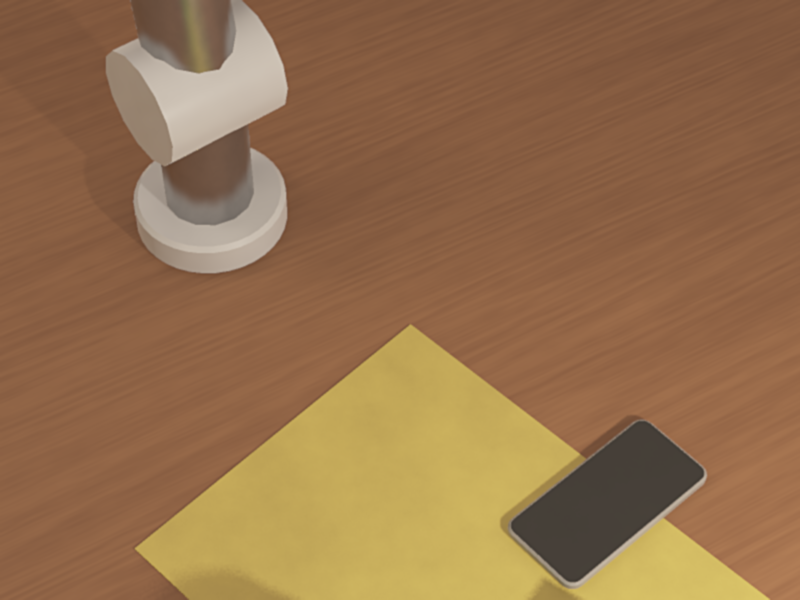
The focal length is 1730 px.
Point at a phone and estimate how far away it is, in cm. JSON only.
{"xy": [606, 503], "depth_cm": 136.9}
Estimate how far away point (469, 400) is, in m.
1.440
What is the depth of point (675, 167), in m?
1.610
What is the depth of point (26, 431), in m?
1.419
